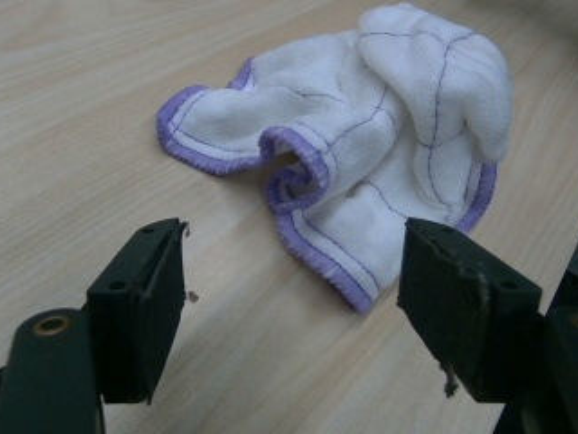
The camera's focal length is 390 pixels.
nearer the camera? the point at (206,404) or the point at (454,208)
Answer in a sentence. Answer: Of the point at (206,404) and the point at (454,208), the shallower in depth is the point at (206,404).
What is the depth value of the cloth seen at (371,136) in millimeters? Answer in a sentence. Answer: The range from the camera to the cloth seen at (371,136) is 152 millimeters.
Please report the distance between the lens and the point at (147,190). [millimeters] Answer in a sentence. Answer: From where the picture was taken, the point at (147,190) is about 145 millimeters away.
